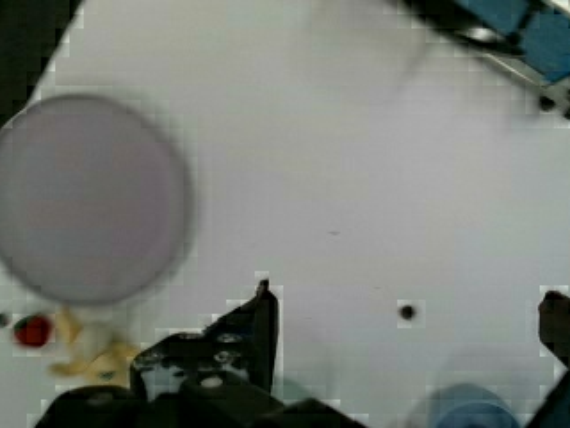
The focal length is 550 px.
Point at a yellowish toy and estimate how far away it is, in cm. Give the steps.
Location: (102, 353)
Edges: (84, 376), (101, 324)
Apparent size = √((101 − 84)² + (376 − 324)²) = 55 px
True size ≈ 5.1 cm
Depth = focal length × true size ÷ apparent size = 550 × 5.1 ÷ 55 = 51.0 cm
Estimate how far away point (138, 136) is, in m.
0.52
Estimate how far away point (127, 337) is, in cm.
52.2
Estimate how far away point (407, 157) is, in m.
0.54
